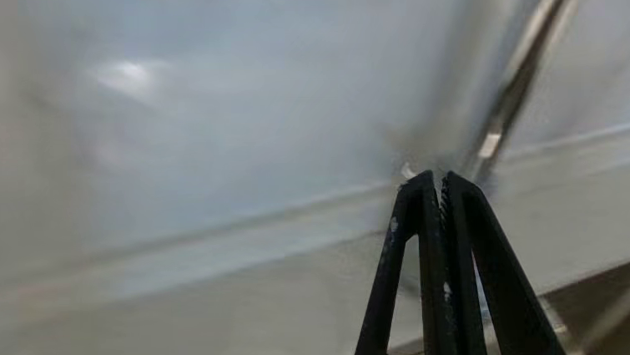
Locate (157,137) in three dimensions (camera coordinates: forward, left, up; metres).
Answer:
(0.304, 0.082, 0.021)

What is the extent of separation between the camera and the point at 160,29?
0.852ft

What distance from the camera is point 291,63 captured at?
0.297 metres

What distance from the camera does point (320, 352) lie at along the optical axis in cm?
38.6

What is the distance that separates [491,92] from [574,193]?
0.196 m

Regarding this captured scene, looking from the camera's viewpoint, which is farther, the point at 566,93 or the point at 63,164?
the point at 566,93

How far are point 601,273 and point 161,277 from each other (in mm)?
365

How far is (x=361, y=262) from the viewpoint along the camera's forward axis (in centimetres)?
43.2

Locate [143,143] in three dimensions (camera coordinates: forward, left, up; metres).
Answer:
(0.304, 0.089, 0.017)

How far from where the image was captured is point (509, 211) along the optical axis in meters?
0.480

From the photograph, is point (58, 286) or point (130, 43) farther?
point (58, 286)

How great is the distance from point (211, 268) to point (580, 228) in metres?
0.327

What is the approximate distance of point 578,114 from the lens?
43.4 cm

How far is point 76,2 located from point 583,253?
16.60 inches

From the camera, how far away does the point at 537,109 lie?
411 mm

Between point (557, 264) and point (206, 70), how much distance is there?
336mm

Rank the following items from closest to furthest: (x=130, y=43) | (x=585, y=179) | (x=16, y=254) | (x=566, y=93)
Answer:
(x=130, y=43) < (x=16, y=254) < (x=566, y=93) < (x=585, y=179)

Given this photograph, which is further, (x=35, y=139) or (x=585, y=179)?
(x=585, y=179)

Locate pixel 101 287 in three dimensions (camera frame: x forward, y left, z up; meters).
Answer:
(0.377, 0.139, -0.074)

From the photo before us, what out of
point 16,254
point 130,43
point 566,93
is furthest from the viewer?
point 566,93

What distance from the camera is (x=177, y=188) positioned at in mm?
338

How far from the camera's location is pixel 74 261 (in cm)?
35.2

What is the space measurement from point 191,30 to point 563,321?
0.448 meters
